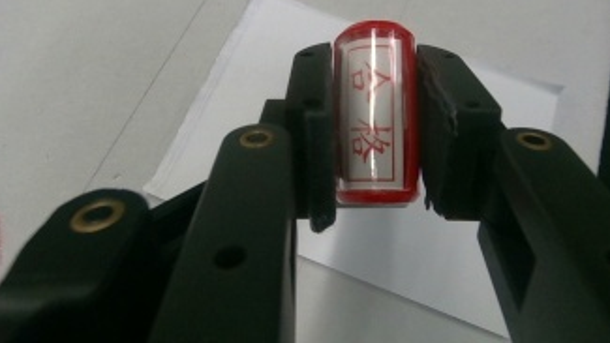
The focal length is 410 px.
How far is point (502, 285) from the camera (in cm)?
7.6
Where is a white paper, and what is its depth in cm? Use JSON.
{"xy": [398, 248], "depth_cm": 16.3}
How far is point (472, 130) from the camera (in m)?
0.082
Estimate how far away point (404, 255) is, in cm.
16.2
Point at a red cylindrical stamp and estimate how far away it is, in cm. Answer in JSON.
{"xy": [374, 45], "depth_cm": 10.4}
